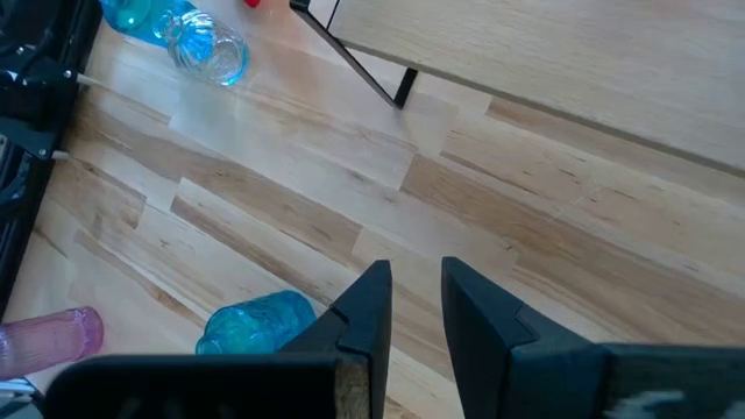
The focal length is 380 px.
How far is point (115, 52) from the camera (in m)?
0.48
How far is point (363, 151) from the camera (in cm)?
36.3
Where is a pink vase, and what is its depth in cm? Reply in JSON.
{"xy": [48, 341], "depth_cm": 42.4}
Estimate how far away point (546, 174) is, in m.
0.31
